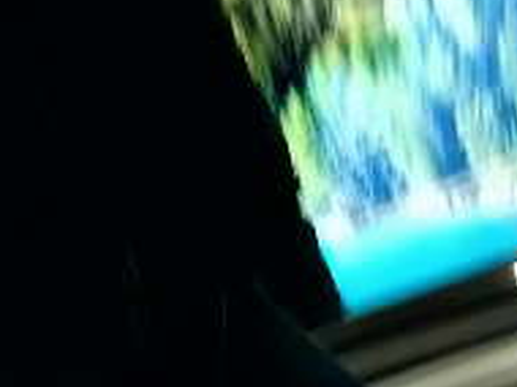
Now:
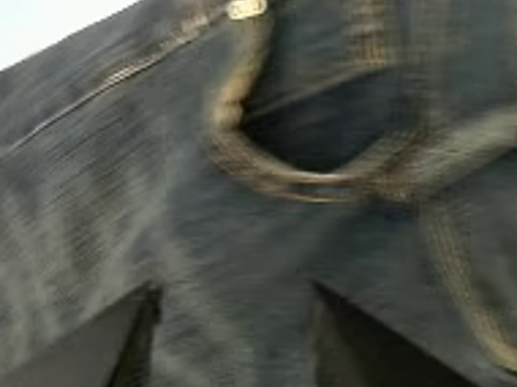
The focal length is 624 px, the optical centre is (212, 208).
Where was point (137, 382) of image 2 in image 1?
on the gripper
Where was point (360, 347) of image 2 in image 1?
on the gripper
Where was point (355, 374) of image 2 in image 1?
on the gripper
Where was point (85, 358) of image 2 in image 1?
on the gripper
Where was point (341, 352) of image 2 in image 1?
on the gripper
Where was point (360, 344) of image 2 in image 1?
on the gripper
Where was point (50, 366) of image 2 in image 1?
on the gripper
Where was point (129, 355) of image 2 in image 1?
on the gripper
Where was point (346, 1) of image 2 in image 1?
out of view
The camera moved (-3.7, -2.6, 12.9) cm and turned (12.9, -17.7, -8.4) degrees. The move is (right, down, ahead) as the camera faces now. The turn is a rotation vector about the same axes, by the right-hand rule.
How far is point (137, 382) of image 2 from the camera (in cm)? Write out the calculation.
Same point in image 1: it moves with the camera, so can't triangulate
Estimated depth: about 17.1 cm
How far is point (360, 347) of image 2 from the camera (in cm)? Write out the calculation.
Same point in image 1: it moves with the camera, so can't triangulate
Estimated depth: about 14.8 cm
